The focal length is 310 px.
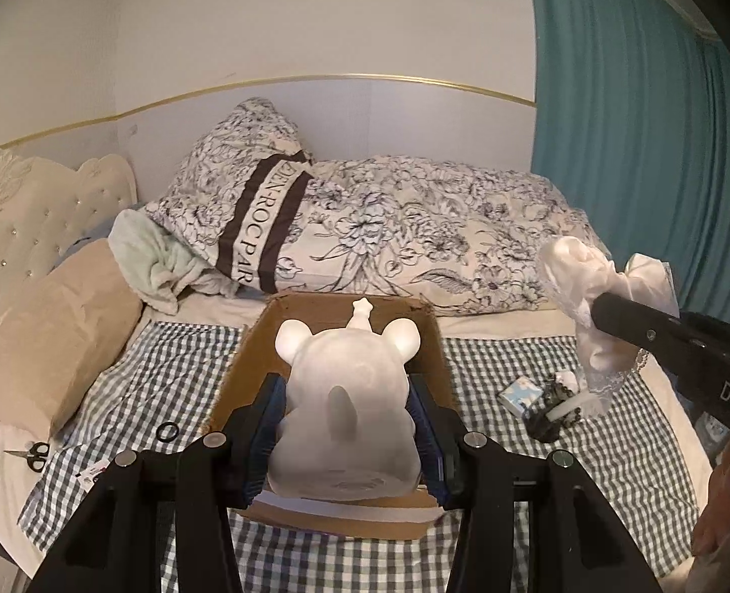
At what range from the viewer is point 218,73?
3.293 ft

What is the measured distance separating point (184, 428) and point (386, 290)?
1.420 feet

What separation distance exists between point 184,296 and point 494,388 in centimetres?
71.6

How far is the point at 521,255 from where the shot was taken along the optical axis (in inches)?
26.15

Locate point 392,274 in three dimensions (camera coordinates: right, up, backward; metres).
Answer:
(0.053, 0.043, -0.600)

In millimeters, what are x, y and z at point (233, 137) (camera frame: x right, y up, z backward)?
(-370, 465, -756)

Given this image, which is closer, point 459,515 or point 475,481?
point 475,481

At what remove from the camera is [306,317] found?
1.464 feet

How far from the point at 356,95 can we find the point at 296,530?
1.34 metres

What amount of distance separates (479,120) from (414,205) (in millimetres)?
757

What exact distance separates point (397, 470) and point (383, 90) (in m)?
1.31

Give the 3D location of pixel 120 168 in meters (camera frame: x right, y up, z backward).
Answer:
(-1.231, 0.670, -1.121)

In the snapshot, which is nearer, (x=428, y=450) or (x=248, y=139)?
(x=428, y=450)

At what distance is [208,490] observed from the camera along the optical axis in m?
0.05

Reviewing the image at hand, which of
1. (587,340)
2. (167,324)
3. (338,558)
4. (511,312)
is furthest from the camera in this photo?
(511,312)

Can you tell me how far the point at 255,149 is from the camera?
2.326 ft

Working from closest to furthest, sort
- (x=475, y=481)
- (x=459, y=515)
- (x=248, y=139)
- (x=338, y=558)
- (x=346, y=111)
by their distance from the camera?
(x=475, y=481) → (x=338, y=558) → (x=459, y=515) → (x=248, y=139) → (x=346, y=111)

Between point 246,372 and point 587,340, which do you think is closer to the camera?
point 587,340

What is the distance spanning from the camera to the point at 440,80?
1.01 meters

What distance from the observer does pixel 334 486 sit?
7.6 cm

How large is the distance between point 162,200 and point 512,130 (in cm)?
131.3

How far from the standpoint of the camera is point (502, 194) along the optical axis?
2.663 feet

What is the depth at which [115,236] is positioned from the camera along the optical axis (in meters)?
0.58
